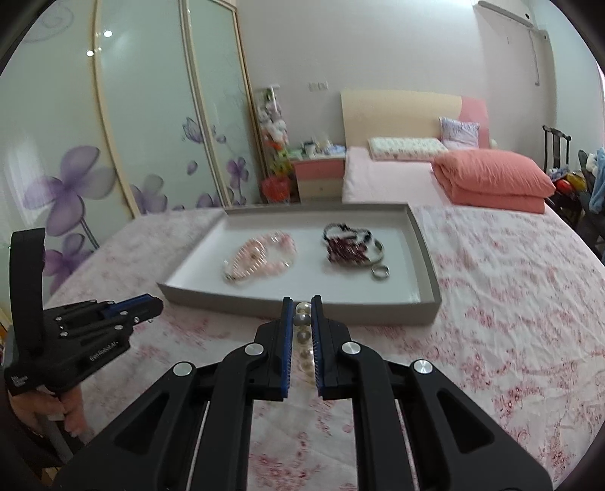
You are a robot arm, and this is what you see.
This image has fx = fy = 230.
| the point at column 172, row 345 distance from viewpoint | 21.6 cm. |
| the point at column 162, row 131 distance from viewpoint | 105.6 cm. |
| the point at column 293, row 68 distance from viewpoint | 175.7 cm. |
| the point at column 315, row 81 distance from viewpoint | 180.0 cm. |
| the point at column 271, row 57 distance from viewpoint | 171.4 cm. |
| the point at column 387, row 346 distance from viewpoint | 18.9 cm. |
